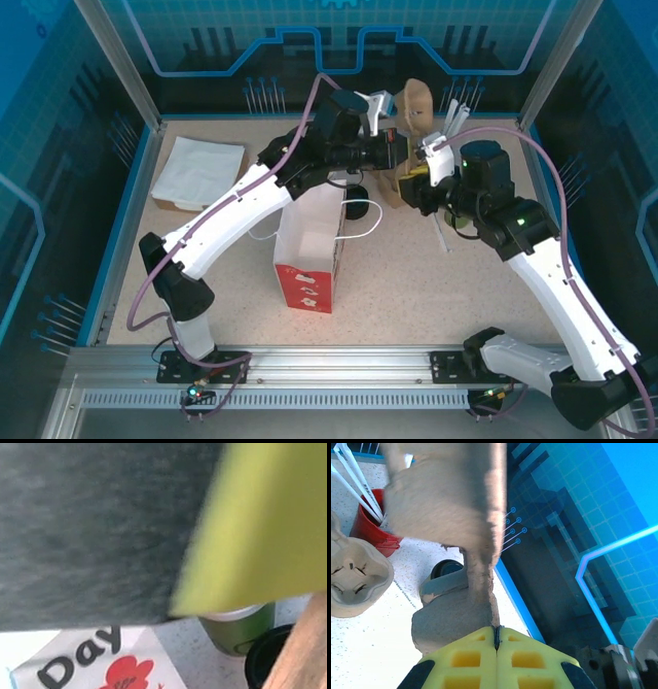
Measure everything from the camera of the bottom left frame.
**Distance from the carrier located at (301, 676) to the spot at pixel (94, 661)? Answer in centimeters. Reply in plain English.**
The 3D distance between the spot at pixel (94, 661) and the carrier located at (301, 676) comes to 16.4 cm.

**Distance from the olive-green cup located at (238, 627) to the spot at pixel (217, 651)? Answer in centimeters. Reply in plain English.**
The 3D distance between the spot at pixel (217, 651) and the olive-green cup located at (238, 627) comes to 8.5 cm.

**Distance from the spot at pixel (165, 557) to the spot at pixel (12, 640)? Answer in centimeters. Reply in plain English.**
The 3D distance between the spot at pixel (12, 640) and the spot at pixel (165, 557) comes to 17.4 cm.

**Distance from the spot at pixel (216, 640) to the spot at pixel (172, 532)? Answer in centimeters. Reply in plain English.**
The 3D distance between the spot at pixel (172, 532) and the spot at pixel (216, 640) comes to 40.6 cm.

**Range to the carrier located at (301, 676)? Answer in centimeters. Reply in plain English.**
From the viewpoint of this photo, the carrier located at (301, 676) is 6.6 cm away.

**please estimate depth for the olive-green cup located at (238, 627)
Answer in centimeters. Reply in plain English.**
The estimated depth of the olive-green cup located at (238, 627) from the camera is 39.6 cm.

